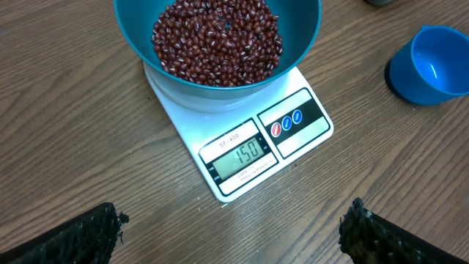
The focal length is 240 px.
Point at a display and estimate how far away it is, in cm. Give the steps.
Location: (248, 152)
Endpoints: (217, 171), (259, 145)
Size in pixels = √((259 - 217)² + (171 - 145)²) = 49 px
Actual size ≈ 5.1 cm
Distance = focal length · actual size / size in pixels = 240 · 5.1 / 49 = 25.0 cm
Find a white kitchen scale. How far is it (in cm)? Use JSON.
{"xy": [248, 134], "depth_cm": 25.0}
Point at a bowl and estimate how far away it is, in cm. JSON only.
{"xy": [137, 12], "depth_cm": 20.9}
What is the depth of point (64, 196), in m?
0.235
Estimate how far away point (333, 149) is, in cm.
27.6
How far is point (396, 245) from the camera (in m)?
0.069
